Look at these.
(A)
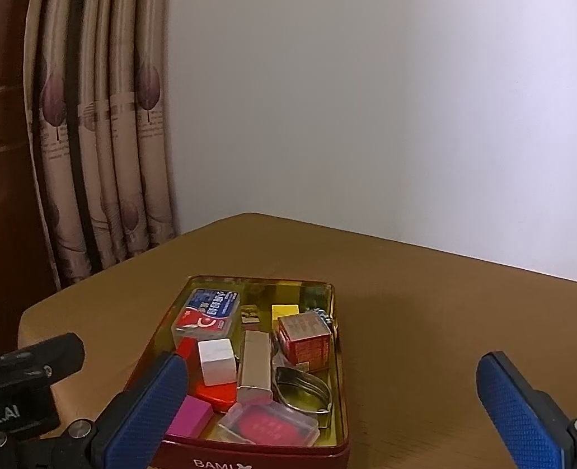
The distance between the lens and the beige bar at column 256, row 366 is 0.299 metres.
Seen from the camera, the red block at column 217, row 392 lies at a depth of 0.289 metres.
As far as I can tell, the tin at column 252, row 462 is 0.209 metres from the camera.
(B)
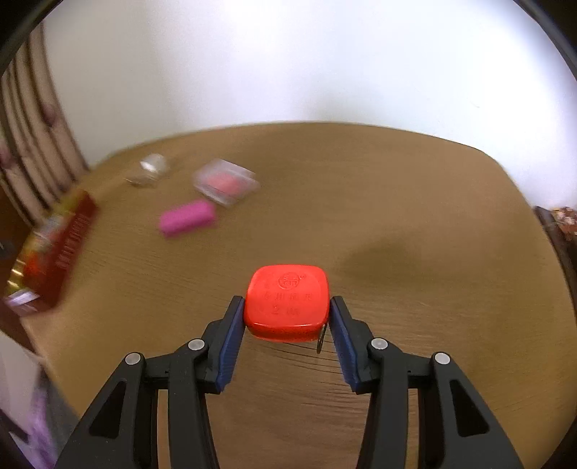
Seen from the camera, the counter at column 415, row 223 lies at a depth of 0.244 metres.
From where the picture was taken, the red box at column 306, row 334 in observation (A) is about 0.334 metres away.
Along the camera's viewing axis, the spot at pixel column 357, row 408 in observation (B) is 0.130 metres out.
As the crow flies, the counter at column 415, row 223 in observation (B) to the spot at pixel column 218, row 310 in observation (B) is 0.251 metres.
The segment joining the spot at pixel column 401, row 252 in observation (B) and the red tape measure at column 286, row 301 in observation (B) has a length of 0.168 metres.
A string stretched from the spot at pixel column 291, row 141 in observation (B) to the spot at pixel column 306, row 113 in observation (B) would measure 0.099 metres.
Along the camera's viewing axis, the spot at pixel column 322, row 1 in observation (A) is 0.602 metres out.
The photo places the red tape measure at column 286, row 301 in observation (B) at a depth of 0.112 metres.
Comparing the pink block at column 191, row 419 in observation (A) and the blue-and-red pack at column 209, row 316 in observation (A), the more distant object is the blue-and-red pack.
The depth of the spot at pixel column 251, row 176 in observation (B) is 0.338 metres.
